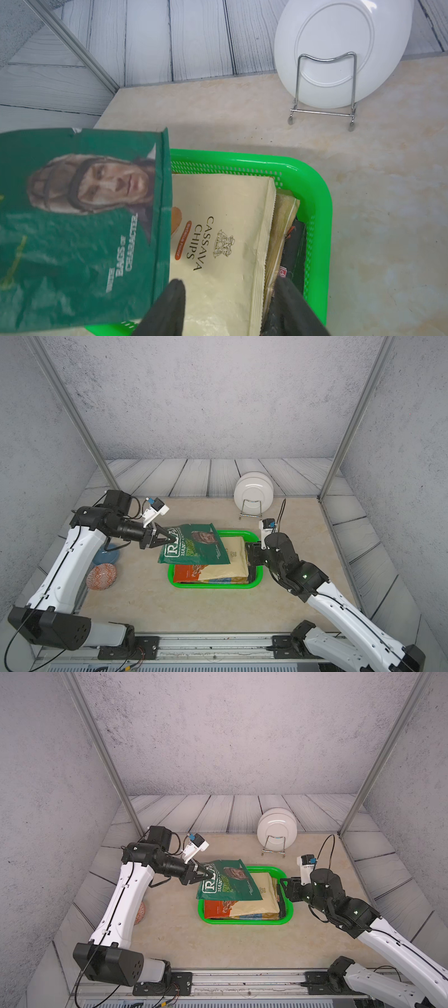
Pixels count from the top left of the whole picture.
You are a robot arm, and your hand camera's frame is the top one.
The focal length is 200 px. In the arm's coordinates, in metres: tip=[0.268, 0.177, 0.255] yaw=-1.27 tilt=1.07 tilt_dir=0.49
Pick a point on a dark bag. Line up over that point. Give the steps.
Dark bag: pixel (292, 250)
Where the gripper would land: (284, 300)
Error right in the image: about 0.023 m
Error up in the image: about 0.047 m
Image right, in the arm's axes = (cos(yaw), sin(yaw)) = (cos(-1.27), sin(-1.27)) = (0.296, -0.955)
Image up, in the arm's axes = (-sin(yaw), cos(yaw)) = (0.955, 0.296)
Move = error right * image right + error up * image up = 0.023 * (0.296, -0.955) + 0.047 * (0.955, 0.296) = (0.052, -0.008) m
Target = tip + move = (0.268, 0.177) + (0.052, -0.008) = (0.320, 0.169) m
Distance to move = sqrt(0.052^2 + (-0.008)^2) = 0.053 m
Lined up already (within 0.02 m)? 0.053 >= 0.02, so no
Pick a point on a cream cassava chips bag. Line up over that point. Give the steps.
Cream cassava chips bag: pixel (226, 240)
Where the gripper would land: (284, 300)
Error right in the image: about -0.053 m
Error up in the image: about 0.056 m
Image right, in the arm's axes = (cos(yaw), sin(yaw)) = (cos(-1.27), sin(-1.27)) = (0.296, -0.955)
Image up, in the arm's axes = (-sin(yaw), cos(yaw)) = (0.955, 0.296)
Move = error right * image right + error up * image up = -0.053 * (0.296, -0.955) + 0.056 * (0.955, 0.296) = (0.038, 0.067) m
Target = tip + move = (0.268, 0.177) + (0.038, 0.067) = (0.306, 0.244) m
Distance to move = sqrt(0.038^2 + 0.067^2) = 0.077 m
Lined up already (within 0.02 m)? 0.077 >= 0.02, so no
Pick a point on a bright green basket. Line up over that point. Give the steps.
Bright green basket: pixel (320, 193)
Where the gripper would land: (284, 300)
Error right in the image: about 0.066 m
Error up in the image: about 0.103 m
Image right, in the arm's axes = (cos(yaw), sin(yaw)) = (cos(-1.27), sin(-1.27)) = (0.296, -0.955)
Image up, in the arm's axes = (-sin(yaw), cos(yaw)) = (0.955, 0.296)
Move = error right * image right + error up * image up = 0.066 * (0.296, -0.955) + 0.103 * (0.955, 0.296) = (0.118, -0.033) m
Target = tip + move = (0.268, 0.177) + (0.118, -0.033) = (0.386, 0.144) m
Distance to move = sqrt(0.118^2 + (-0.033)^2) = 0.123 m
Lined up already (within 0.02 m)? 0.123 >= 0.02, so no
